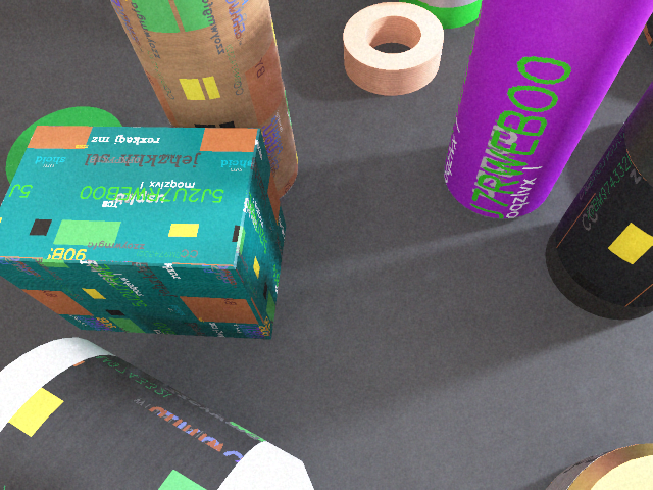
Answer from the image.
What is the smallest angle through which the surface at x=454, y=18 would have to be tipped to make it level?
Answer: 90 degrees
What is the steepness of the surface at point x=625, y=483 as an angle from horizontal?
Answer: 0 degrees
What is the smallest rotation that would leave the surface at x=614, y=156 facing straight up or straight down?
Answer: 90 degrees
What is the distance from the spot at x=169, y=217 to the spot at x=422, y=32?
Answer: 19.5 centimetres
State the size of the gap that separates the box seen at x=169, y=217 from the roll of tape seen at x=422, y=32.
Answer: 10.1 centimetres
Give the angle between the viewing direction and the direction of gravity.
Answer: 29 degrees
